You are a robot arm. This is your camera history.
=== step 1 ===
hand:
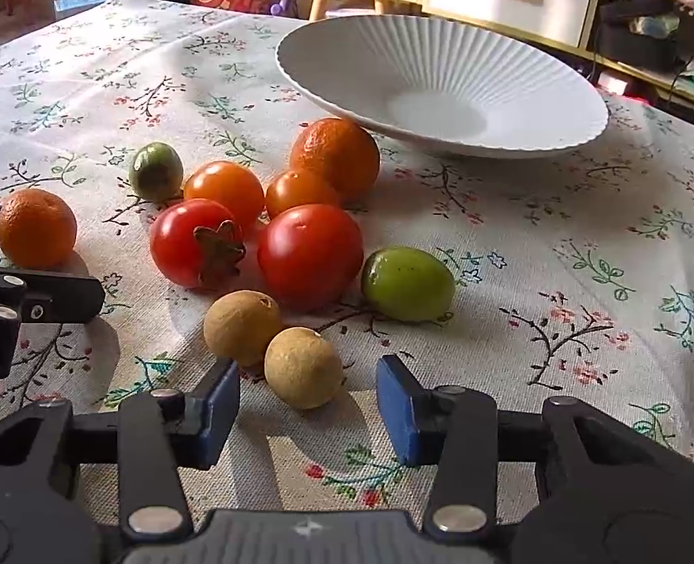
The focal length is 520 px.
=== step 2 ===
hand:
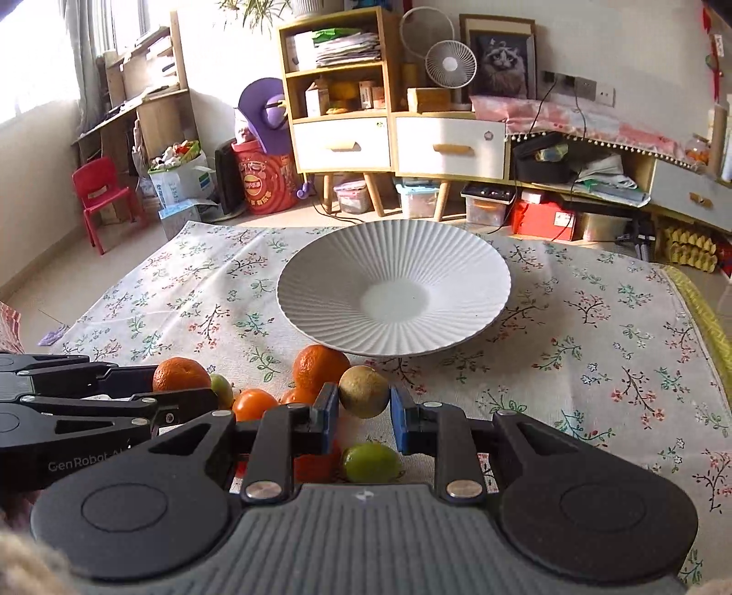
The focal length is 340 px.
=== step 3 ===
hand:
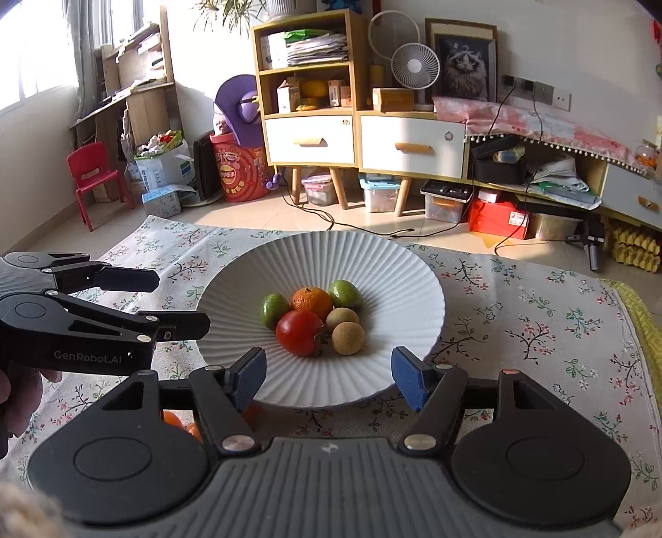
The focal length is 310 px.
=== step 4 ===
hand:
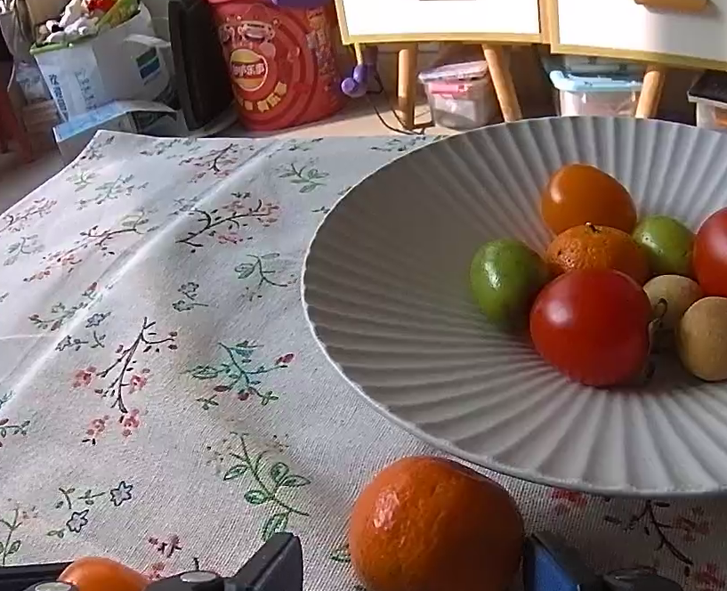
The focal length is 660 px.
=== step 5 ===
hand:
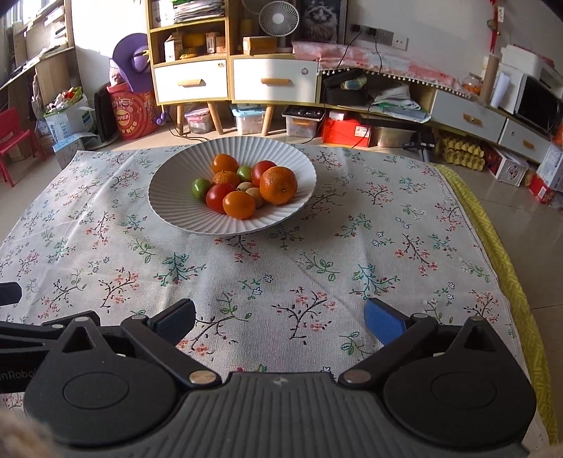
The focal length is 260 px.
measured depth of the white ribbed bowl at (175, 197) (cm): 30.3
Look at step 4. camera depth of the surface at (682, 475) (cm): 13.0
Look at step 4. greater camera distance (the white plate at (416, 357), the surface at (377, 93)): surface at (377, 93)
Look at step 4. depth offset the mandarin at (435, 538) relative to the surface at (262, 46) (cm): -115.5
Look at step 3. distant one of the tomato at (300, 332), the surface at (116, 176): surface at (116, 176)
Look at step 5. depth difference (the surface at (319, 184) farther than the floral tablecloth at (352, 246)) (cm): 8.3
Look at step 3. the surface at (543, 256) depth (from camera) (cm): 87.3
